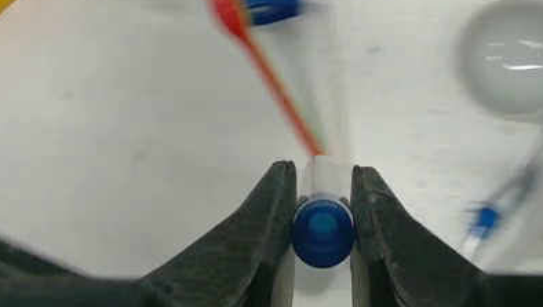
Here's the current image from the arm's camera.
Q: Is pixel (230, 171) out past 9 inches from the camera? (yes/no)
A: Yes
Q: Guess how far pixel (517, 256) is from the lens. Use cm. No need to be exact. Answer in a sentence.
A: The distance between the lens and pixel (517, 256) is 34 centimeters.
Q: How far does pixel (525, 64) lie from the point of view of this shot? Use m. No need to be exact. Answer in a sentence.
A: The camera sees pixel (525, 64) at a depth of 0.31 meters.
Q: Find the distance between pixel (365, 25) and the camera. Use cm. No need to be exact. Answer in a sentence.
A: Pixel (365, 25) sits 36 centimeters from the camera.
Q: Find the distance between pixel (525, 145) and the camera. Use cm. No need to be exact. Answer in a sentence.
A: The distance between the lens and pixel (525, 145) is 33 centimeters.
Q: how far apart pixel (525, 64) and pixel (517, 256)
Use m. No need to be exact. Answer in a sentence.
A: The direct distance between pixel (525, 64) and pixel (517, 256) works out to 0.11 meters.
